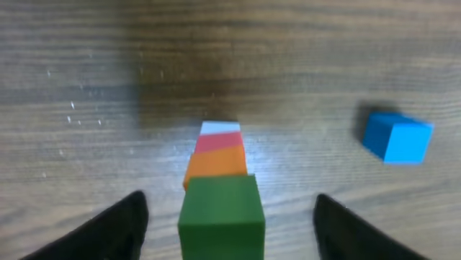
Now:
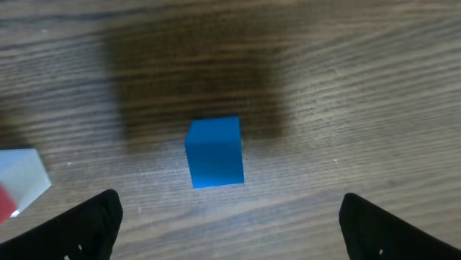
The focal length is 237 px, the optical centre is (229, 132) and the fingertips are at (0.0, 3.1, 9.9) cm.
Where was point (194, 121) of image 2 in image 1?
[375, 113]
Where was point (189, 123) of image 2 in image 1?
[370, 112]
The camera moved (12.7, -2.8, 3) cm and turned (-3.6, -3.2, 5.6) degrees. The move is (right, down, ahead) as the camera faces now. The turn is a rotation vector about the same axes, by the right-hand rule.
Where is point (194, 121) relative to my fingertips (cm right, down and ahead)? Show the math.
Match in image 1: (375, 113)
Lens distortion: small
With the camera's turn undone = (375, 113) rotated by (3.6, 3.2, -5.6) degrees = (392, 81)
Shift in x = 392 - 194 = 198 px
Pixels from centre = 392 - 229 = 163 px
Depth = (focal length * move right - pixels from centre * move ahead) / shift = (237 * 12.7 - 163 * 3) / 198 = (3009.9 - 489) / 198 = 2520.9 / 198 = 12.7 cm
Right of the camera = (x - centre x) * depth / focal length = (194 - 229) * 12.7 / 237 = -1.9 cm
Down from the camera = (y - centre y) * depth / focal length = (121 - 132) * 12.7 / 237 = -0.6 cm
Offset = (right, down, depth) - fingertips = (-1.9, -0.6, 12.7) - (0.0, 3.1, 9.9) = (-1.9, -3.7, 2.8) cm
Between the fingers? no
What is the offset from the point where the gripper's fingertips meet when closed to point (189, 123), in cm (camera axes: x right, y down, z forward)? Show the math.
Match in image 1: (370, 112)
Lens distortion: small
With the camera's turn undone = (370, 112) rotated by (3.6, 3.2, -5.6) degrees = (386, 81)
Shift in x = 386 - 189 = 197 px
Pixels from centre = 386 - 229 = 157 px
Depth = (focal length * move right - pixels from centre * move ahead) / shift = (237 * 12.7 - 157 * 3) / 197 = (3009.9 - 471) / 197 = 2538.9 / 197 = 12.9 cm
Right of the camera = (x - centre x) * depth / focal length = (189 - 229) * 12.9 / 237 = -2.2 cm
Down from the camera = (y - centre y) * depth / focal length = (123 - 132) * 12.9 / 237 = -0.5 cm
Offset = (right, down, depth) - fingertips = (-2.2, -0.5, 12.9) - (0.0, 3.1, 9.9) = (-2.2, -3.6, 3.0) cm
Between the fingers? no
